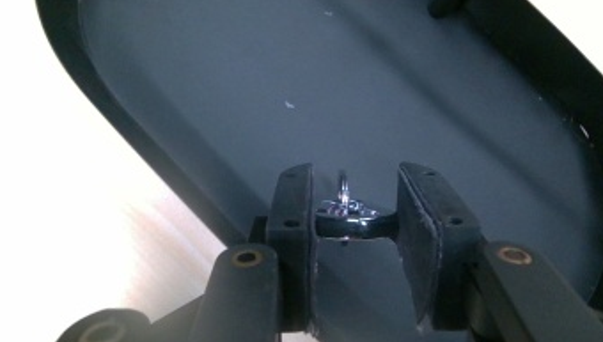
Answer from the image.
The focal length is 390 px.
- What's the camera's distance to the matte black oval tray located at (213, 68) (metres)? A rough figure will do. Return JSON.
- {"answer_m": 0.18}
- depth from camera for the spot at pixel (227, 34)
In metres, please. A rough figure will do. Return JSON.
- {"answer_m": 0.18}
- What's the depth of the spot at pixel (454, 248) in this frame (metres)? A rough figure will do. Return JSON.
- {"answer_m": 0.08}
